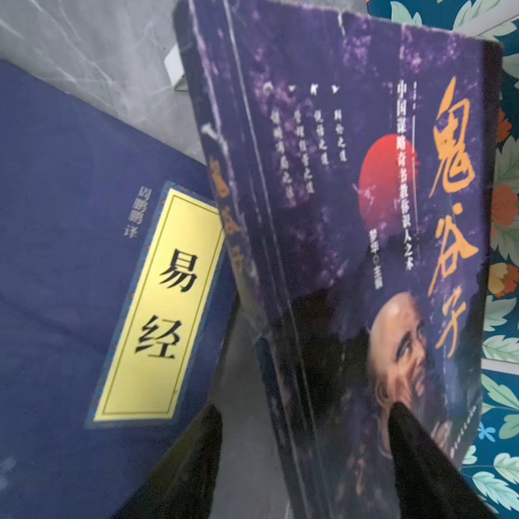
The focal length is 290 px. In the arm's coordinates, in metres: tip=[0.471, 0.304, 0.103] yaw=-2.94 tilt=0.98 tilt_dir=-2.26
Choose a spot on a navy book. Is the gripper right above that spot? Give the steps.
Navy book: at (345, 109)
Where the gripper would land: (298, 416)
Offset right in the picture ≈ 0.000 m
Offset up in the picture ≈ 0.090 m
Picture right, in the arm's axes = (cos(yaw), sin(yaw)) = (cos(-2.94), sin(-2.94)) = (-0.980, -0.200)
Picture up, in the arm's axes = (-sin(yaw), cos(yaw)) = (0.200, -0.980)
Move = offset right × picture right + offset up × picture up = 0.000 × (-0.980, -0.200) + 0.090 × (0.200, -0.980) = (0.018, -0.088) m
New position = tip + move = (0.471, 0.304) + (0.018, -0.088) = (0.489, 0.216) m
Distance to move = √(0.018² + (-0.088)²) = 0.090 m
Lined up (within 0.02 m)? 0.090 ≥ 0.02, so no
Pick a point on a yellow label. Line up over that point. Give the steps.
Yellow label: at (155, 347)
Where the gripper would land: (298, 416)
Offset right in the picture ≈ -0.017 m
Offset up in the picture ≈ 0.014 m
Picture right, in the arm's axes = (cos(yaw), sin(yaw)) = (cos(-2.94), sin(-2.94)) = (-0.980, -0.200)
Picture up, in the arm's axes = (-sin(yaw), cos(yaw)) = (0.200, -0.980)
Move = offset right × picture right + offset up × picture up = -0.017 × (-0.980, -0.200) + 0.014 × (0.200, -0.980) = (0.019, -0.010) m
New position = tip + move = (0.471, 0.304) + (0.019, -0.010) = (0.490, 0.294) m
Distance to move = √(0.019² + (-0.010)²) = 0.021 m
Lined up before moving (within 0.02 m)? 0.021 ≥ 0.02, so no
